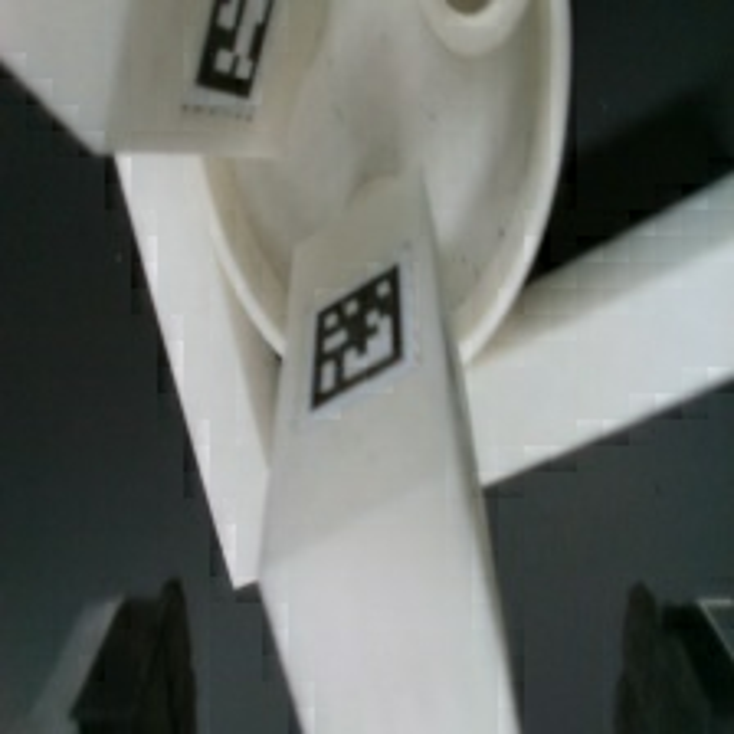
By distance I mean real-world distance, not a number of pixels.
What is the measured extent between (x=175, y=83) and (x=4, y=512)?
166mm

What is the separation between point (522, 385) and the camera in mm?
146

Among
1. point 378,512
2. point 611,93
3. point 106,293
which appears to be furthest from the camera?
point 106,293

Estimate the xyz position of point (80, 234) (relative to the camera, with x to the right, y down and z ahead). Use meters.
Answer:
(-0.101, -0.025, 0.179)

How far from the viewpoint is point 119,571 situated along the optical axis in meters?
0.203

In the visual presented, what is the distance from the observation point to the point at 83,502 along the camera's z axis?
19.8cm

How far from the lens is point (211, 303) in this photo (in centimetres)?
15.1

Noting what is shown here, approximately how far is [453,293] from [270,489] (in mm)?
85

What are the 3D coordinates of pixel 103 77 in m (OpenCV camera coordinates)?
(-0.041, -0.024, 0.079)

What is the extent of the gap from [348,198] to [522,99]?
0.177 feet

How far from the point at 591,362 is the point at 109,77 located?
0.121 meters

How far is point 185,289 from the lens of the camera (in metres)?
0.150

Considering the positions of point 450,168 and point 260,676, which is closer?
point 450,168

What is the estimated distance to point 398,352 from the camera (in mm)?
99

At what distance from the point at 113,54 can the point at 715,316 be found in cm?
14.4

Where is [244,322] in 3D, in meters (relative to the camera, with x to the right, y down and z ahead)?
(-0.039, -0.007, 0.157)

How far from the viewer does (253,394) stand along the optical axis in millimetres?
160

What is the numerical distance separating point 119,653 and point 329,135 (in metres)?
0.109

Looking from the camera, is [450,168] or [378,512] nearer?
[378,512]

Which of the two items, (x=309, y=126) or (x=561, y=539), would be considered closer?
(x=309, y=126)

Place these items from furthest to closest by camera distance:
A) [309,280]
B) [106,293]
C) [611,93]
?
[106,293], [611,93], [309,280]

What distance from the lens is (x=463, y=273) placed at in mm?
163

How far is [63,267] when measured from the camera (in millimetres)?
182
